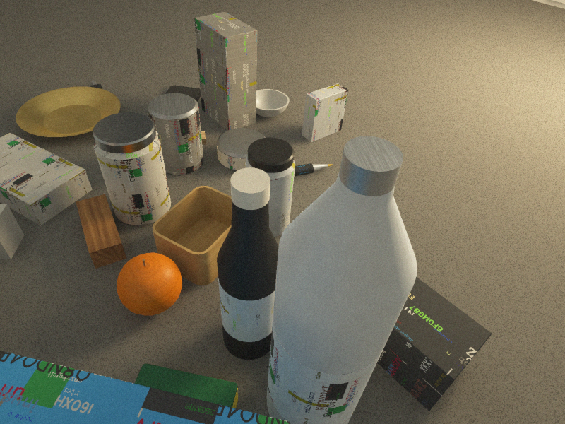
Find the depth of the jar at [132, 167].
50.6 cm

Let me check the distance from the jar at [132, 167] to the box at [227, 69].
26.4 cm

distance from the spot at pixel [238, 164] to the bottle at [248, 268]?
34.6 cm

What's the camera's distance to the bottle at [248, 268]?
34.6 cm

How much more distant than the spot at pixel [446, 378] is the box at [227, 69]?
29.9 cm

